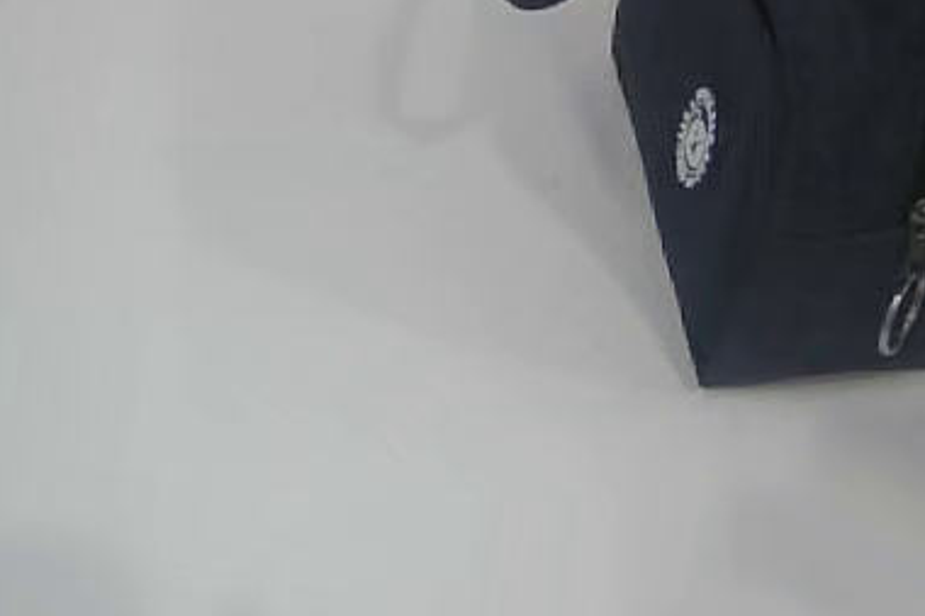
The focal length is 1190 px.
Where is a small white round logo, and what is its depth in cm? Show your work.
Pixel: (699, 120)
Endpoints: (690, 186), (701, 90)
Size in the image = sqrt((701 - 690)^2 + (186 - 90)^2) = 97 px
Physical size: about 3.5 cm
Depth = focal length * physical size / size in the image = 1190 * 3.5 / 97 = 42.9 cm
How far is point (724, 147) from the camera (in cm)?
40.4
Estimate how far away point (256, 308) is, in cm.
49.0
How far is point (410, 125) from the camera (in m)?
0.546
